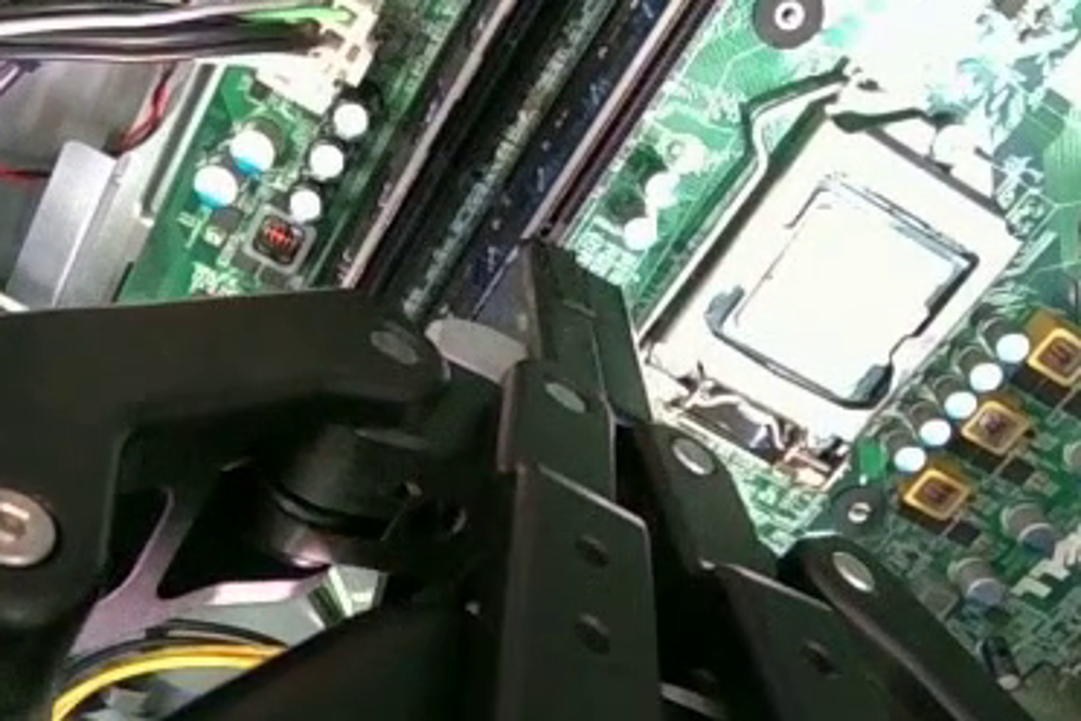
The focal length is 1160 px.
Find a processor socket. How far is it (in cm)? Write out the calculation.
Location: (841, 271)
Edge pixels: (743, 397), (929, 162)
Size in the image = √((929 - 743)² + (397 - 162)²) = 300 px
Actual size ≈ 5.5 cm
Distance = focal length × actual size / size in the image = 1160 × 5.5 / 300 = 21.3 cm
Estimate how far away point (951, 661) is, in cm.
11.5
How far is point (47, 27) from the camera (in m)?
0.149
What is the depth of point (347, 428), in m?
0.111
